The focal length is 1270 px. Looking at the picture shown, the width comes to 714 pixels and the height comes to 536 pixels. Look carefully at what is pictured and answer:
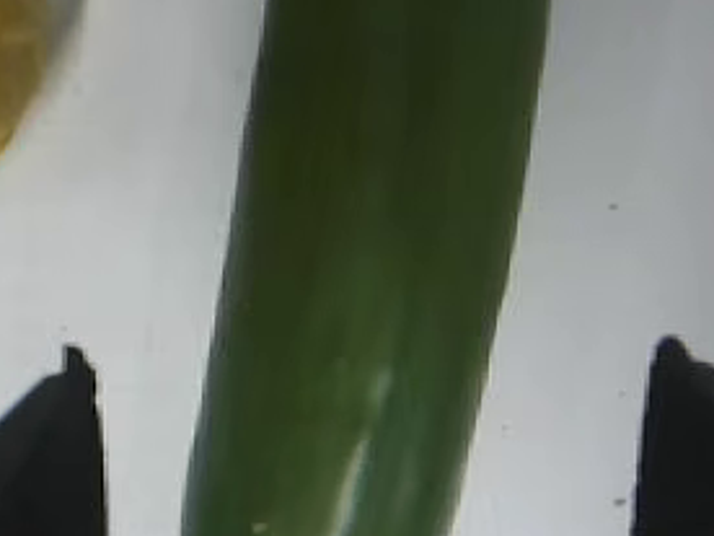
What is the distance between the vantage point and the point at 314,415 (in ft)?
0.603

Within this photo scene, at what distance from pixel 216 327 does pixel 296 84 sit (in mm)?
42

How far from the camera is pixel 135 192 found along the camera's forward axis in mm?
224

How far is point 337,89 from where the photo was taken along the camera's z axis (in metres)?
0.179

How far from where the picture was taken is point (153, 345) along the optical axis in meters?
0.228

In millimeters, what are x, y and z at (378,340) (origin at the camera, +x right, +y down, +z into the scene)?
(3, 10, 182)

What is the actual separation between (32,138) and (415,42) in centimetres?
8.1

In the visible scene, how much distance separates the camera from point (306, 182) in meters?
0.182

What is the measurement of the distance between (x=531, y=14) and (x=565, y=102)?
0.029 m

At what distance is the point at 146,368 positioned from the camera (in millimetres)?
228

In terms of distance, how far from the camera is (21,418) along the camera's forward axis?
0.351 ft

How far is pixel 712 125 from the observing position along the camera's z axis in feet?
0.697

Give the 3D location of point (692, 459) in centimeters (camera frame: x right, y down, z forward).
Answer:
(2.7, 1.5, 10.4)

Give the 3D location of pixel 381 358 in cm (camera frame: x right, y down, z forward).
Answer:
(0.4, 1.3, 18.2)

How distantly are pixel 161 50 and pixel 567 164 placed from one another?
0.240 ft

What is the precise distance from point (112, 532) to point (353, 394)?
2.88 inches

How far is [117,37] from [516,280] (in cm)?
8.1

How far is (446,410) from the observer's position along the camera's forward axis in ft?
0.621
